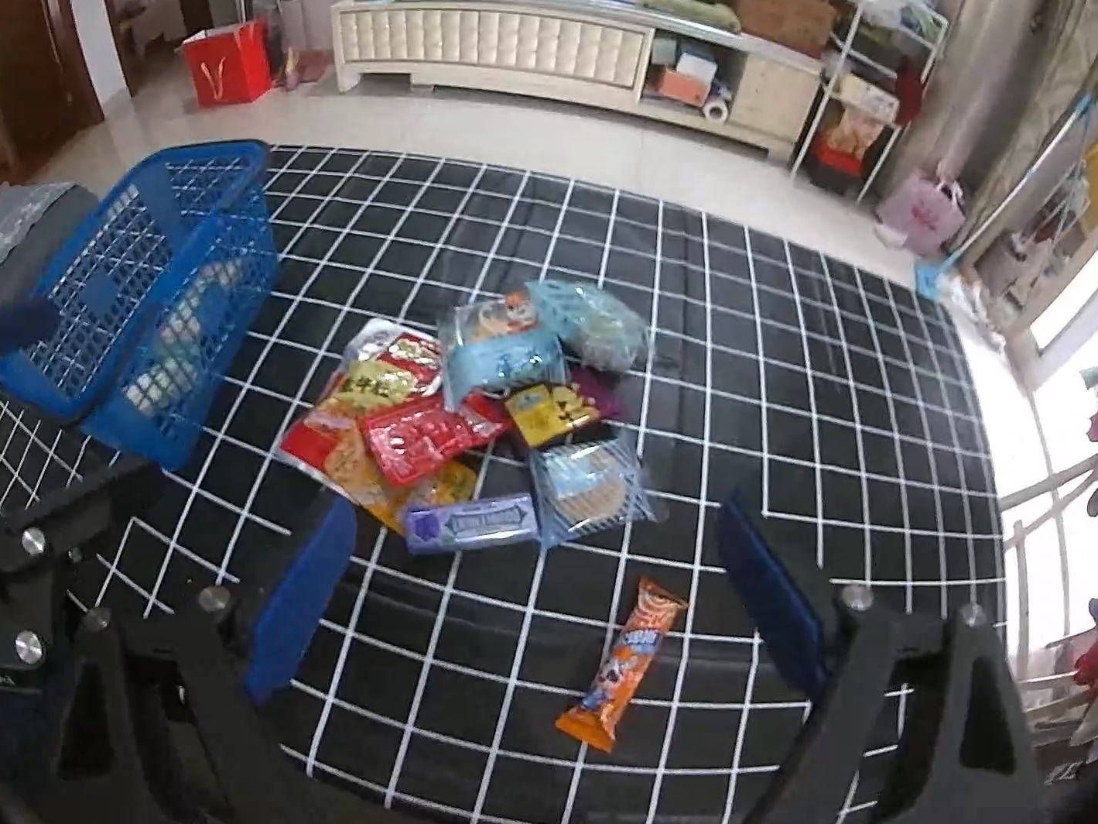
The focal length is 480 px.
If I'm setting the pale blue packet at pixel (490,520) down, will it need less room than the red bag at pixel (228,62)?
=> yes
If the camera can't move and both are equally far away, which of the red bag at pixel (228,62) or the pale blue packet at pixel (490,520) would need a more telephoto setting to fill the picture?
=> the pale blue packet
